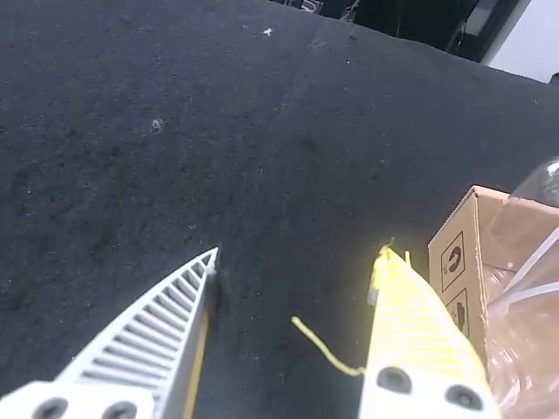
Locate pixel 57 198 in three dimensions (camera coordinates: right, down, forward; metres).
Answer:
(-0.120, -0.004, 0.226)

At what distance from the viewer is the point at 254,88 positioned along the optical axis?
12.40 inches

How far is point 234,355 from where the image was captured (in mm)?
182

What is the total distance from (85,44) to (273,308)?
27.3 cm

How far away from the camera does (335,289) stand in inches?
8.25

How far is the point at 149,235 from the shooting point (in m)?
0.22

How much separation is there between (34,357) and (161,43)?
0.27 meters

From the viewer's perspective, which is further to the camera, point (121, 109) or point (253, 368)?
point (121, 109)

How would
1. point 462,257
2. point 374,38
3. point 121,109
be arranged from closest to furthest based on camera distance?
point 462,257
point 121,109
point 374,38

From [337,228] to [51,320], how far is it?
15.5cm

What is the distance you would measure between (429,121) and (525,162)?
0.244ft

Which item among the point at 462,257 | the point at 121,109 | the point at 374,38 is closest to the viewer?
the point at 462,257

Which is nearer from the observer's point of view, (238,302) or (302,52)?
(238,302)

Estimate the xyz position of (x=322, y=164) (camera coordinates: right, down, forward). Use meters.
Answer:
(0.036, -0.027, 0.269)

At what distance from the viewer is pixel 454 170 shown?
0.919 feet

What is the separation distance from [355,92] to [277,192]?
0.440ft

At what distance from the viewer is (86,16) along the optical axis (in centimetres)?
35.7

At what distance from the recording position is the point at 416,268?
0.731ft

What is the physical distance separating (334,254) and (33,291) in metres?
0.15

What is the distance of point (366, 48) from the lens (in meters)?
0.38

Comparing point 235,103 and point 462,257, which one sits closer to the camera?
point 462,257

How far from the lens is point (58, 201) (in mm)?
224

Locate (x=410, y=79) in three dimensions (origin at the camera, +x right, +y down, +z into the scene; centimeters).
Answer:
(12.3, -11.0, 35.0)
